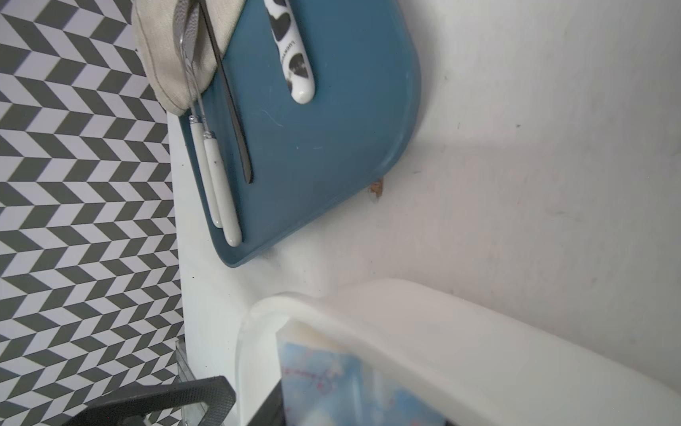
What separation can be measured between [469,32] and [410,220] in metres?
0.069

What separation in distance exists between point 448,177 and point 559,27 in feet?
0.170

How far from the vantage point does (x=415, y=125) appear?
116 mm

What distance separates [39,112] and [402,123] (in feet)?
1.393

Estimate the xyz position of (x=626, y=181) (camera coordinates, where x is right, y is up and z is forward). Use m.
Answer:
(0.079, 0.008, 0.076)

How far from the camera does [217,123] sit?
24.0 cm

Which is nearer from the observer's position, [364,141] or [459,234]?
[459,234]

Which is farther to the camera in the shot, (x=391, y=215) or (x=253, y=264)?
(x=253, y=264)

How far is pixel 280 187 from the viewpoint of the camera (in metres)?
0.186

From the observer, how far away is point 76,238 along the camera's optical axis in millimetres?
365

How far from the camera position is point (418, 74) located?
0.111m

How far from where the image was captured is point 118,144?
36.1 centimetres

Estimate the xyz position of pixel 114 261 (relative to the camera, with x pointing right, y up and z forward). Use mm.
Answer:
(-352, -70, 405)

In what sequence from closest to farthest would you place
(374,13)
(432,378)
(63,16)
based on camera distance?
(432,378)
(374,13)
(63,16)

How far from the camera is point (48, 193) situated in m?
0.330

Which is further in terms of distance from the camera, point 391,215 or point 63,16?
point 63,16

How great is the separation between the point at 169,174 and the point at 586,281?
1.576 feet

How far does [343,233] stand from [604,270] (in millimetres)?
102

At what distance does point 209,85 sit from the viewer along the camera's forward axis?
244 millimetres

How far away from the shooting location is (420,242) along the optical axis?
11.9 centimetres

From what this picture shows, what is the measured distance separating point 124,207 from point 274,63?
1.181 ft

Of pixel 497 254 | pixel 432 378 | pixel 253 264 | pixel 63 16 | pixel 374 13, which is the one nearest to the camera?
pixel 432 378

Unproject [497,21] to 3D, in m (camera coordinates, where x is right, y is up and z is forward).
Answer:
(0.053, 0.061, 0.094)
